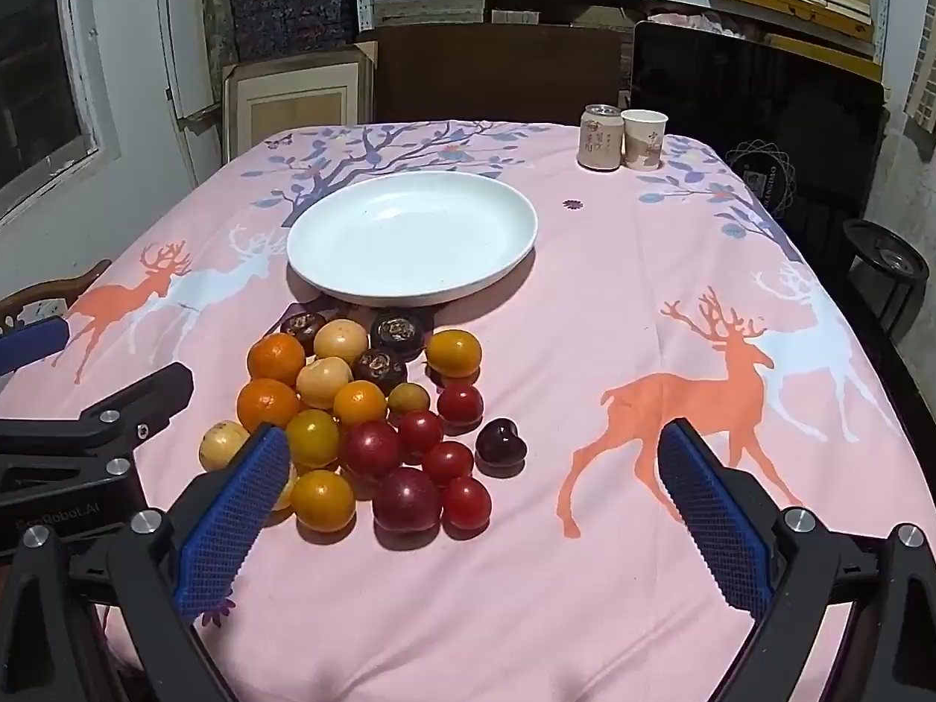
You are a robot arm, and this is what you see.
- Need depth of the dark cherry at (500,445) from the camera.
- 10.6 inches.
- How wide is the dark cherry at (500,445), so I know how far to open the claw?
- 1.2 inches.
- Could you figure out which of the white plate at (413,236) and the paper cup at (641,125) is farther away?
- The paper cup.
